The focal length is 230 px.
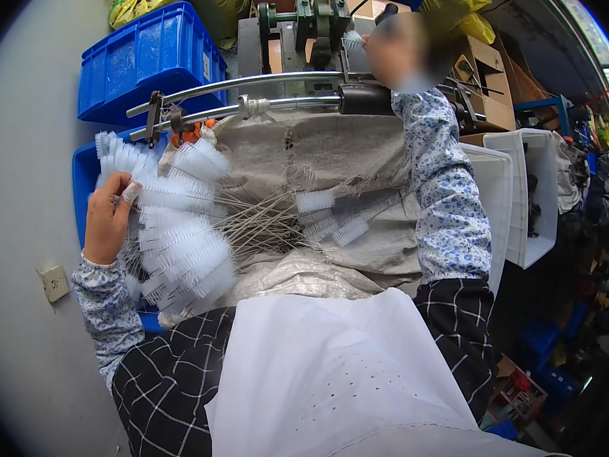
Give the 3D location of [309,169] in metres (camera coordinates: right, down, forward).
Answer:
(0.009, -0.112, 0.437)

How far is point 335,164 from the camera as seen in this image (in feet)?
1.451

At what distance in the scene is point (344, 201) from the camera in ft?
1.678

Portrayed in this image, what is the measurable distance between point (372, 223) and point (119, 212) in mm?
456

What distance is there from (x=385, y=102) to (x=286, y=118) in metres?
0.179

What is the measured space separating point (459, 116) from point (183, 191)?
0.480 m

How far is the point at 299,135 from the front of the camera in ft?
1.354

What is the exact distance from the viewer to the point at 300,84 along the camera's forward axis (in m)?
0.387

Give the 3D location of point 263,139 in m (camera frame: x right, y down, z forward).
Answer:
(-0.076, -0.164, 0.405)

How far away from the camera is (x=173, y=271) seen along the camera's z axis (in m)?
0.259

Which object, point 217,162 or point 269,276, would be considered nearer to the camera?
point 217,162

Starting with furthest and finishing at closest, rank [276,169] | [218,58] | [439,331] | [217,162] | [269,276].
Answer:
[218,58] → [276,169] → [269,276] → [217,162] → [439,331]

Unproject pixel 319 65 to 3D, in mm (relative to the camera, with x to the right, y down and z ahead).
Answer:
(27, -307, 364)

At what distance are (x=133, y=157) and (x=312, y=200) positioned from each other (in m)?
0.470

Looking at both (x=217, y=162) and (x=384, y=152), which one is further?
(x=384, y=152)

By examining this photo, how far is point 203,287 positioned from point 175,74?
511 mm

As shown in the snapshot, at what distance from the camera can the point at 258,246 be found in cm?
46.1

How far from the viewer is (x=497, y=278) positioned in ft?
2.183

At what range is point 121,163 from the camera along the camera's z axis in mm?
446

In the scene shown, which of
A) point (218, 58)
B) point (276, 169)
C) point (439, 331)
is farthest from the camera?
point (218, 58)

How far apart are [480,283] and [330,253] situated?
28.5 cm

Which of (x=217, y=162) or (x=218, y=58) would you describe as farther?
(x=218, y=58)

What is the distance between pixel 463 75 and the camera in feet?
1.080
